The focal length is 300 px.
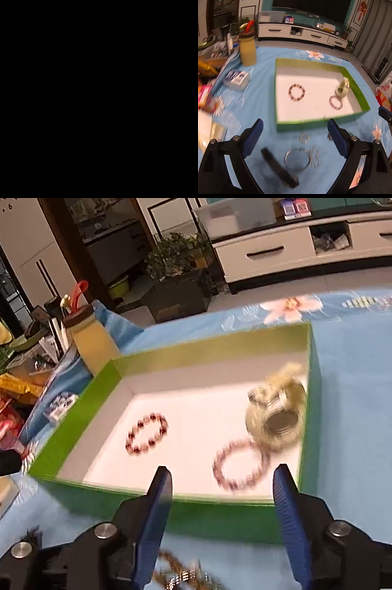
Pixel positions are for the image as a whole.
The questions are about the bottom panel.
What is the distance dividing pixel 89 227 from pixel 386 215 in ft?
11.61

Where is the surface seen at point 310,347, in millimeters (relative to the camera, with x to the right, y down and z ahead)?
(99, -40, 245)

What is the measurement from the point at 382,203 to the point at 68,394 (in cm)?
197.6

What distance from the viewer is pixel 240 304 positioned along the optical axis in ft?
5.74

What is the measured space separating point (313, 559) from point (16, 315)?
14.114ft

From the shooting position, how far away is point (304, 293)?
1.55m

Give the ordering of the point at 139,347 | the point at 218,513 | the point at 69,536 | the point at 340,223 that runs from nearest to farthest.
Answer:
the point at 218,513
the point at 69,536
the point at 139,347
the point at 340,223

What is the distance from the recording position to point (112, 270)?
3100 mm

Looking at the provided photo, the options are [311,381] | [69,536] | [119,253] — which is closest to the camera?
[311,381]

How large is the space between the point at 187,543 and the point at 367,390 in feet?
0.76

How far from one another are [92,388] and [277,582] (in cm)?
31.0

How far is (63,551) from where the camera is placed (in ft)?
0.23

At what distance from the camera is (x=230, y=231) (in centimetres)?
162.9

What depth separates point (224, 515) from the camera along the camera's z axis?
17.8cm

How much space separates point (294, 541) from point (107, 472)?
29.4 centimetres

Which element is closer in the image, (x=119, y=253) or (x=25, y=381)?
(x=25, y=381)

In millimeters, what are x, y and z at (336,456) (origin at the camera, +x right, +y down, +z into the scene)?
(121, 54, 234)

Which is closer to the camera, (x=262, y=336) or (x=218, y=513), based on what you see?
(x=218, y=513)

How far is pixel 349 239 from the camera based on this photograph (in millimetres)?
1433

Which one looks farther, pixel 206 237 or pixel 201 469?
pixel 206 237

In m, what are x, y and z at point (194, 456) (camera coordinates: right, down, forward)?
(-0.001, 0.064, 0.304)

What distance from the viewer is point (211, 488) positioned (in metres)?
0.26

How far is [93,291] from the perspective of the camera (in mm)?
2654
